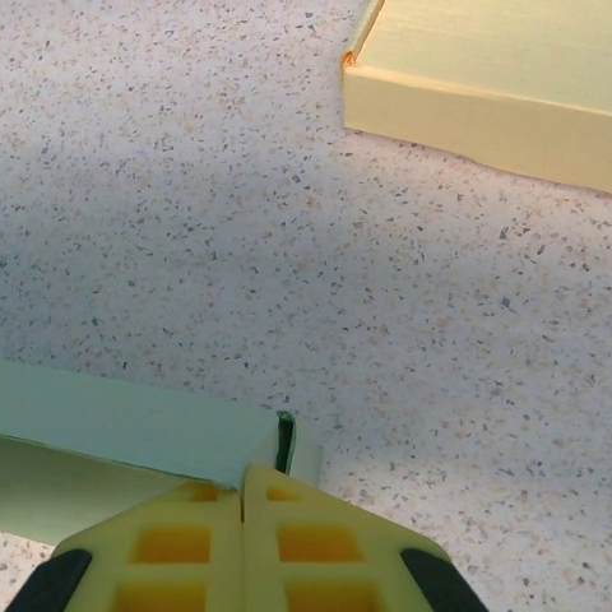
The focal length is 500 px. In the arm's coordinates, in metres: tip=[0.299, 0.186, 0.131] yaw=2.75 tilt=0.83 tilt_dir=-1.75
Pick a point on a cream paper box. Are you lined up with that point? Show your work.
Cream paper box: at (517, 86)
Going straight down, the gripper lands at: (310, 494)
Offset right in the image ≈ 0.094 m
Offset up in the image ≈ 0.147 m
Image right, in the arm's axes = (cos(yaw), sin(yaw)) = (cos(2.75), sin(2.75)) = (-0.924, 0.382)
Image up, in the arm's axes = (-sin(yaw), cos(yaw)) = (-0.382, -0.924)
Move = offset right × image right + offset up × image up = 0.094 × (-0.924, 0.382) + 0.147 × (-0.382, -0.924) = (-0.143, -0.100) m
New position = tip + move = (0.299, 0.186) + (-0.143, -0.100) = (0.156, 0.086) m
Length of the move = √((-0.143)² + (-0.100)²) = 0.174 m
Lined up (within 0.02 m)? 0.174 ≥ 0.02, so no
